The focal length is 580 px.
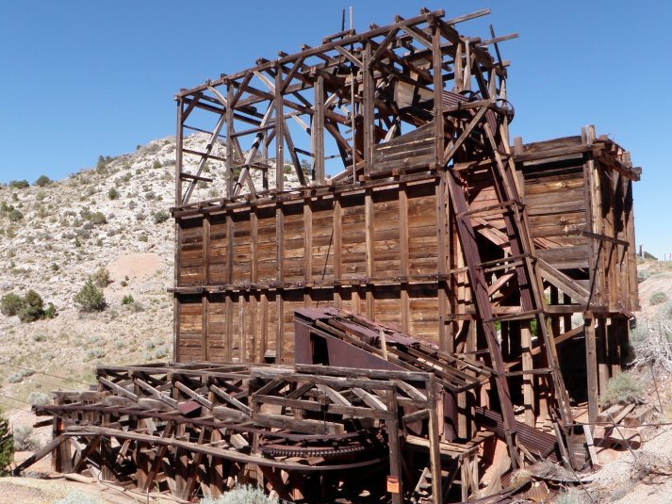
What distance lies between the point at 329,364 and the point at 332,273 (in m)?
3.07

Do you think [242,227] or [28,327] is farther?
[28,327]

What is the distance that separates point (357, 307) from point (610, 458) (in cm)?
640

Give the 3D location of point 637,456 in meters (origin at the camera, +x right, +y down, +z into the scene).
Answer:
(5.14, 3.49, 10.18)

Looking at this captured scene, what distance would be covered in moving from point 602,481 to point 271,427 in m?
6.13

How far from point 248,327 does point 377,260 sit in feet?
15.8

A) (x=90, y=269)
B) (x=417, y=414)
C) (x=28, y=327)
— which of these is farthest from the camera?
(x=90, y=269)

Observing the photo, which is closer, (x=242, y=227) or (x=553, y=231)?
(x=553, y=231)

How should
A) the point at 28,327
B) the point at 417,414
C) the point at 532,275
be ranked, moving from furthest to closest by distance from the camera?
the point at 28,327 > the point at 532,275 > the point at 417,414

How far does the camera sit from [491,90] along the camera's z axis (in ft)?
59.8

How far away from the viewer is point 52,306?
136 feet

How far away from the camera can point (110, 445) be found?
15217mm

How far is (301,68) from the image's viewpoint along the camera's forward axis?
59.7 ft

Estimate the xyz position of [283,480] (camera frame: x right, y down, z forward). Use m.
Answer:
(-1.07, 4.64, 11.77)

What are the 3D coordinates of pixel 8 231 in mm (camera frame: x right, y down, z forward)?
(-31990, -2030, 55632)

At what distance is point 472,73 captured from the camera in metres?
17.5

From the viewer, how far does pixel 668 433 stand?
1149cm

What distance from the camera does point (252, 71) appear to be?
17654 millimetres

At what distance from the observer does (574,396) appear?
55.3 ft

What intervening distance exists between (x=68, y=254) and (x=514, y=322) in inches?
1741

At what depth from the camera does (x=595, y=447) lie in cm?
1256

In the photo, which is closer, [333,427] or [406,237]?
[333,427]

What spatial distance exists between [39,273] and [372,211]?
41968mm
